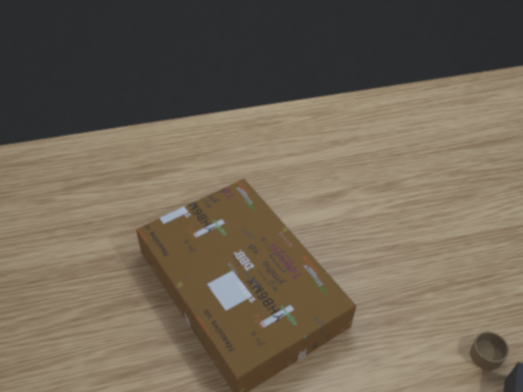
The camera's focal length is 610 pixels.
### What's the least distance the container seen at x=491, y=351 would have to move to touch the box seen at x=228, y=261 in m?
Approximately 0.11 m.

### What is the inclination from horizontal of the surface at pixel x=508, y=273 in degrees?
Approximately 0°.

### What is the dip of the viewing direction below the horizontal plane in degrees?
Approximately 48°.

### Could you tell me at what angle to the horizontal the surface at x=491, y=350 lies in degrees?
Approximately 1°.

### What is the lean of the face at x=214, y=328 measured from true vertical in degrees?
Approximately 90°.

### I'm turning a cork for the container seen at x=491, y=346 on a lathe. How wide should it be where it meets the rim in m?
Approximately 0.03 m.

